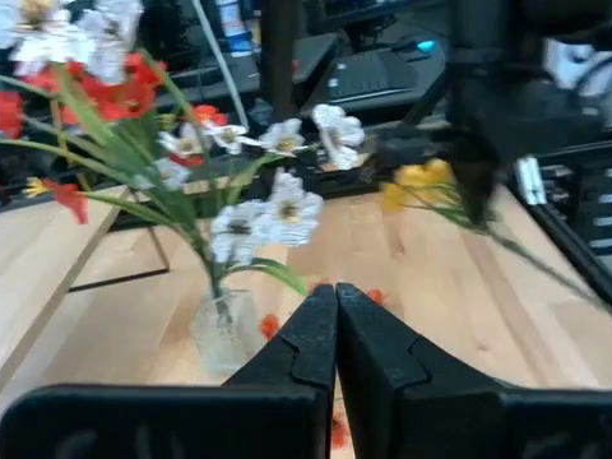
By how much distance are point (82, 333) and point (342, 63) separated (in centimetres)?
104.8

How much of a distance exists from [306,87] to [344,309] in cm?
107.1

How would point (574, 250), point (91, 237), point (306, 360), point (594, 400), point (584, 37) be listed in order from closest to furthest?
point (594, 400) < point (306, 360) < point (584, 37) < point (91, 237) < point (574, 250)

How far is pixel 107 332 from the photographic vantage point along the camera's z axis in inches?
20.10

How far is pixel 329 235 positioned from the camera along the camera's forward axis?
2.005 ft

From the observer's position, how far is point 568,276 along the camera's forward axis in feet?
1.495

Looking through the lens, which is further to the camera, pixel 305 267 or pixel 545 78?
pixel 305 267

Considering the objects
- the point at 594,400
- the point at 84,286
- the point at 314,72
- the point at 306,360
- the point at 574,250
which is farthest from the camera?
the point at 314,72

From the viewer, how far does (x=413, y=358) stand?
0.219 feet

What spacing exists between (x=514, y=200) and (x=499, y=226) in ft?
0.245

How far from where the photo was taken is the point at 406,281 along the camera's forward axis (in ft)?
1.614

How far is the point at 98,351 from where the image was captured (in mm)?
482

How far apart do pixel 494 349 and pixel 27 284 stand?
16.93 inches

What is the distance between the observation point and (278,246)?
614 millimetres

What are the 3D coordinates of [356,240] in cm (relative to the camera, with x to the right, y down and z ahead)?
(7.0, 1.6, 58.8)

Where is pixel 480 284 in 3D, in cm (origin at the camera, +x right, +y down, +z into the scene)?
(19.2, 6.2, 46.6)

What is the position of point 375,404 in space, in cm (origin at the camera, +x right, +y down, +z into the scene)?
(1.2, 3.0, 7.0)

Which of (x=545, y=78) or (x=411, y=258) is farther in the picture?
(x=411, y=258)

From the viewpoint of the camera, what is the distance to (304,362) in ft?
0.211

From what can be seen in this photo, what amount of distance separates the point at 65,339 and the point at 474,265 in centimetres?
51.6

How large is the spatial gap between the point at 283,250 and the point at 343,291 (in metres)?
0.502

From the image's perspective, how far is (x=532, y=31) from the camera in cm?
30.0

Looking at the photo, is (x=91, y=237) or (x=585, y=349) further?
(x=91, y=237)
